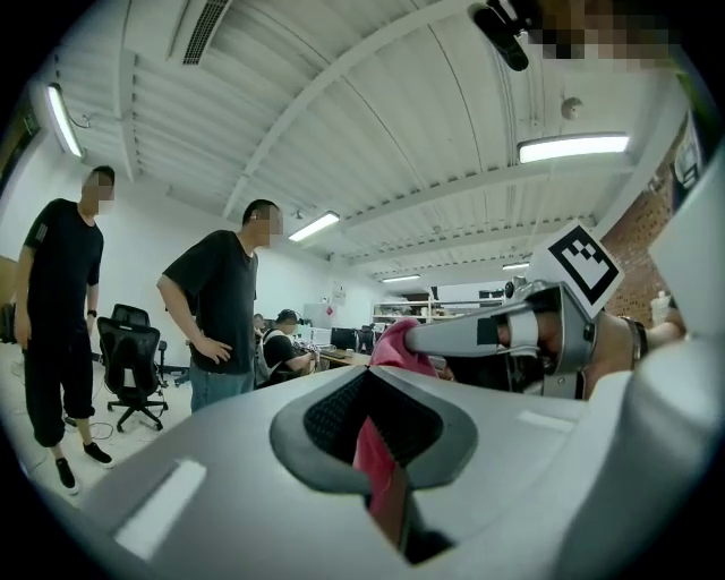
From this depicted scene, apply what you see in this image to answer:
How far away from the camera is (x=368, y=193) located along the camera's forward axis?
2.791 meters

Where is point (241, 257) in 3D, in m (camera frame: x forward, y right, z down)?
(0.692, -0.571, -0.076)

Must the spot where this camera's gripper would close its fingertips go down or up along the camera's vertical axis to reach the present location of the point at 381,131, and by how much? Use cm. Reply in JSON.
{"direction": "up", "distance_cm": 181.4}

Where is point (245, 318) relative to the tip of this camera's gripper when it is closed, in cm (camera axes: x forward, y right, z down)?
(60.4, -58.6, 16.3)

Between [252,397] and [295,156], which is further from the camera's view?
[295,156]

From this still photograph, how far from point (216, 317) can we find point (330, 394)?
0.827 metres

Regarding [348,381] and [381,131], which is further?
[381,131]

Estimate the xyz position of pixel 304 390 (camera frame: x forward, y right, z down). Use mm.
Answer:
(72, -30, 57)

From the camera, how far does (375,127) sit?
1695mm

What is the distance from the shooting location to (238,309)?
67.6 cm

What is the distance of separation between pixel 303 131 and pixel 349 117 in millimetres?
632

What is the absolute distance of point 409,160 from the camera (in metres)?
2.115

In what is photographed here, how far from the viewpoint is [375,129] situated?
1727 millimetres

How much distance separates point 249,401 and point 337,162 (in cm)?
276.1

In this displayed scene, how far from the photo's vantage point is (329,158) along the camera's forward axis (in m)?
2.148

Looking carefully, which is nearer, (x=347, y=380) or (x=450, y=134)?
(x=347, y=380)

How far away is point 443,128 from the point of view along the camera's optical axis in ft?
5.218

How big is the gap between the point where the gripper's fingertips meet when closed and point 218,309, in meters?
0.815

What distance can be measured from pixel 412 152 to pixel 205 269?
2526 mm

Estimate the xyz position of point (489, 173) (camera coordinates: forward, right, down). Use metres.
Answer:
(2.049, 1.906, -1.534)

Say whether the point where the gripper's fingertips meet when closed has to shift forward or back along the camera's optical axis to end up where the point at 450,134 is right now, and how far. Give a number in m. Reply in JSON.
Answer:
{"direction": "forward", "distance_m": 1.534}

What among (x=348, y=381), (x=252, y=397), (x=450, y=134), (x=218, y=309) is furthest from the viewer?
(x=450, y=134)

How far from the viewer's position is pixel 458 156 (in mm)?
1931

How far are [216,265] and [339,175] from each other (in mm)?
2395

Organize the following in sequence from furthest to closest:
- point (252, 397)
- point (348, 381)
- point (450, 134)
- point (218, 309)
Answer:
point (450, 134)
point (218, 309)
point (348, 381)
point (252, 397)

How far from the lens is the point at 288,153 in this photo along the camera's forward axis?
6.680 feet

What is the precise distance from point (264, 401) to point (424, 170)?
286.1 cm
